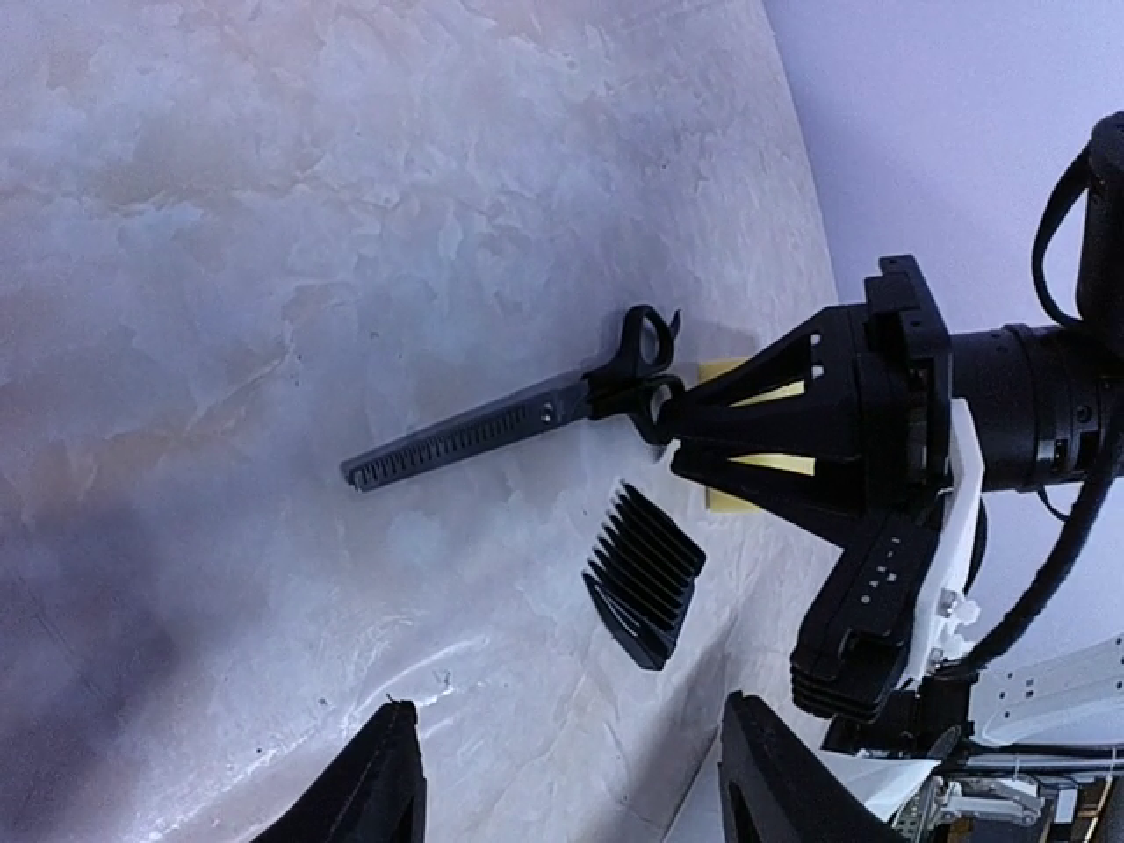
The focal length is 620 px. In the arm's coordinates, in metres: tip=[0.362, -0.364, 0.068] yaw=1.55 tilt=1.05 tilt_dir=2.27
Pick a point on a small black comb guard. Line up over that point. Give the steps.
Small black comb guard: at (645, 562)
Going straight down, the gripper lands at: (364, 672)
Gap right in the picture ≈ 0.112 m
Gap up in the picture ≈ 0.019 m
Picture right, in the arm's axes = (cos(yaw), sin(yaw)) = (cos(1.55), sin(1.55)) = (0.021, 1.000)
Picture up, in the arm's axes = (-sin(yaw), cos(yaw)) = (-1.000, 0.021)
Move = gap right · picture right + gap up · picture up = 0.112 · (0.021, 1.000) + 0.019 · (-1.000, 0.021) = (-0.017, 0.112) m
New position = tip + move = (0.362, -0.364) + (-0.017, 0.112) = (0.345, -0.252) m
Distance to move = √((-0.017)² + 0.112²) = 0.113 m
Already lined up (within 0.02 m)? 0.113 ≥ 0.02, so no
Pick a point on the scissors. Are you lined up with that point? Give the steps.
Scissors: at (629, 387)
Going straight down, the gripper lands at: (364, 672)
Gap right in the picture ≈ 0.100 m
Gap up in the picture ≈ 0.080 m
Picture right, in the arm's axes = (cos(yaw), sin(yaw)) = (cos(1.55), sin(1.55)) = (0.021, 1.000)
Picture up, in the arm's axes = (-sin(yaw), cos(yaw)) = (-1.000, 0.021)
Move = gap right · picture right + gap up · picture up = 0.100 · (0.021, 1.000) + 0.080 · (-1.000, 0.021) = (-0.078, 0.102) m
New position = tip + move = (0.362, -0.364) + (-0.078, 0.102) = (0.284, -0.262) m
Distance to move = √((-0.078)² + 0.102²) = 0.128 m
Lined up (within 0.02 m)? 0.128 ≥ 0.02, so no
